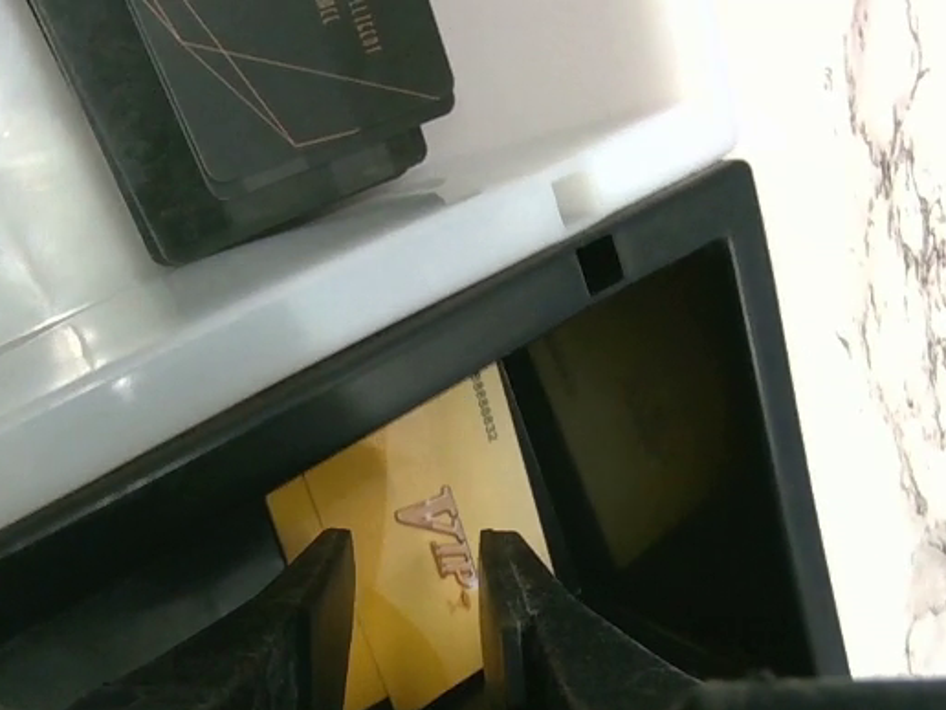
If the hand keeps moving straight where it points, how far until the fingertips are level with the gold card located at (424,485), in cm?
3.2

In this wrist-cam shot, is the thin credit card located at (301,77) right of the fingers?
No

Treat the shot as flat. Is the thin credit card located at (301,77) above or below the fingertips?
Above

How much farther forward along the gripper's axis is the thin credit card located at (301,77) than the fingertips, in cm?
6.1

